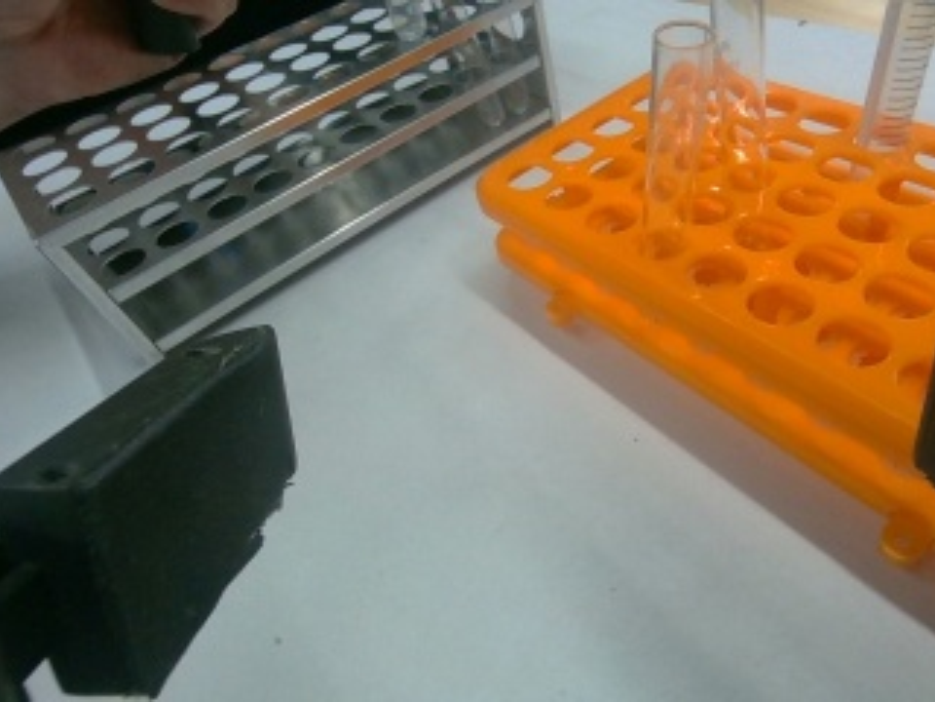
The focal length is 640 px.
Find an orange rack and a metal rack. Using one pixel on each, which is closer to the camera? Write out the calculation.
Orange rack: at (842, 276), depth ≈ 18.6 cm
Metal rack: at (276, 162), depth ≈ 29.5 cm
Depths: 18.6 < 29.5
Closer: orange rack
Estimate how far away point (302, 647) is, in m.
0.183
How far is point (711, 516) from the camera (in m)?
0.191
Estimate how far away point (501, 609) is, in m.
0.182
